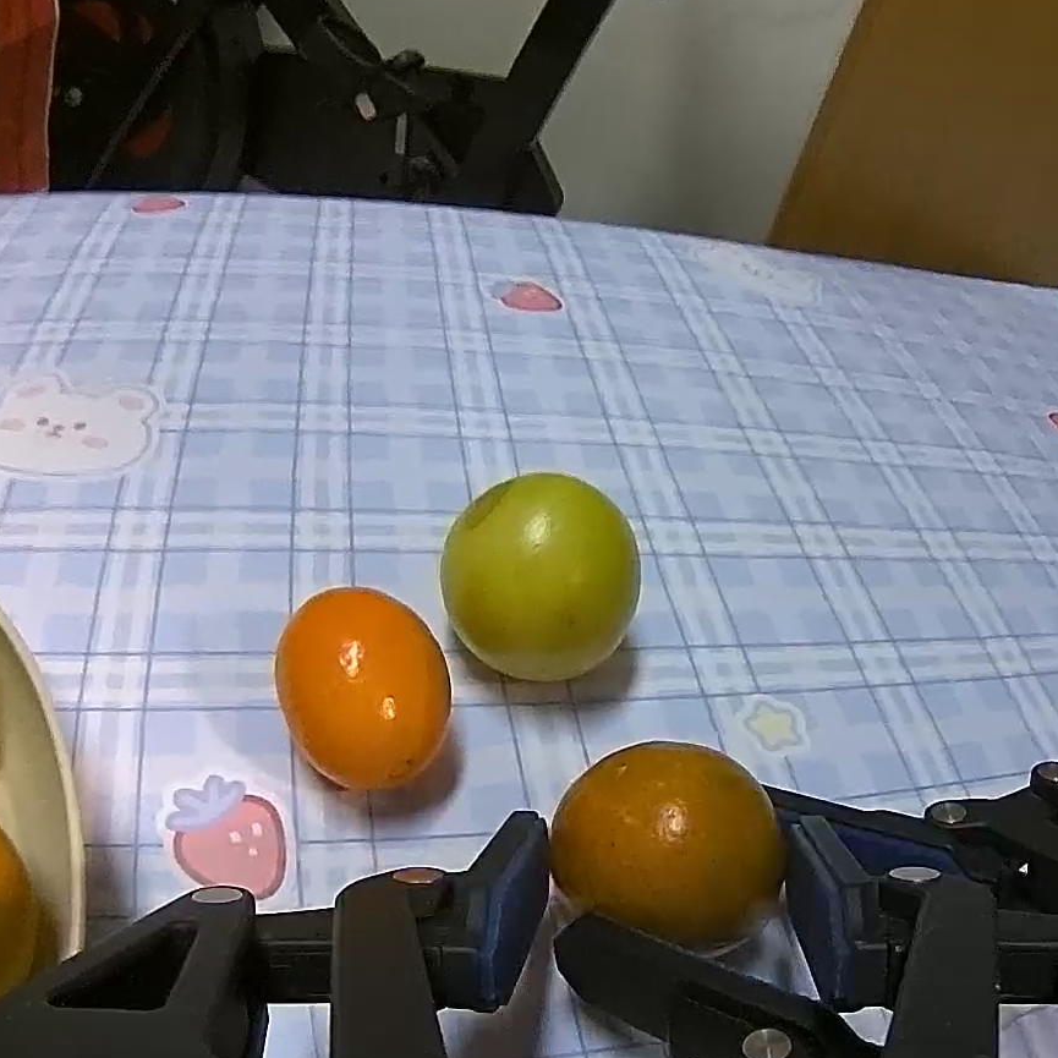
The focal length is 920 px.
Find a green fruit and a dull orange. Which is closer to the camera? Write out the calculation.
Green fruit: at (538, 577), depth ≈ 19.3 cm
Dull orange: at (668, 843), depth ≈ 14.4 cm
Comparison: 14.4 < 19.3
Closer: dull orange
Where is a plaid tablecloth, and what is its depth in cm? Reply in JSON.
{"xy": [801, 427], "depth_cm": 33.8}
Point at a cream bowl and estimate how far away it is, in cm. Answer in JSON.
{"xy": [37, 723], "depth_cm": 14.5}
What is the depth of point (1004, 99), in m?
0.51
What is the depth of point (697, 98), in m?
1.08
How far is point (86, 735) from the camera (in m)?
0.17
